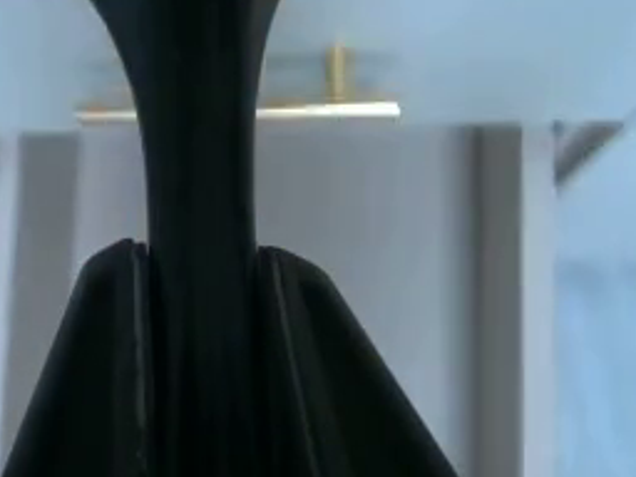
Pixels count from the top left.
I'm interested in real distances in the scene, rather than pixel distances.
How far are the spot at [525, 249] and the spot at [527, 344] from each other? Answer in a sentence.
Between the spot at [525, 249] and the spot at [527, 344], the distance is 5 centimetres.
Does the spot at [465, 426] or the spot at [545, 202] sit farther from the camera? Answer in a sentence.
Between the spot at [545, 202] and the spot at [465, 426], the one that lies farther from the camera is the spot at [465, 426].
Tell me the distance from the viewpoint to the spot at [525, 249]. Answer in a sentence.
The range from the camera to the spot at [525, 249] is 50 centimetres.
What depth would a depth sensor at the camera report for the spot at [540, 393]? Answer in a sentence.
The spot at [540, 393] has a depth from the camera of 48 centimetres.
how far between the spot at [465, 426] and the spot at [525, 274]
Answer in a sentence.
From the spot at [465, 426] to the spot at [525, 274] it is 16 centimetres.
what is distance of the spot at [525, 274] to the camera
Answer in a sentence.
The estimated depth of the spot at [525, 274] from the camera is 50 centimetres.
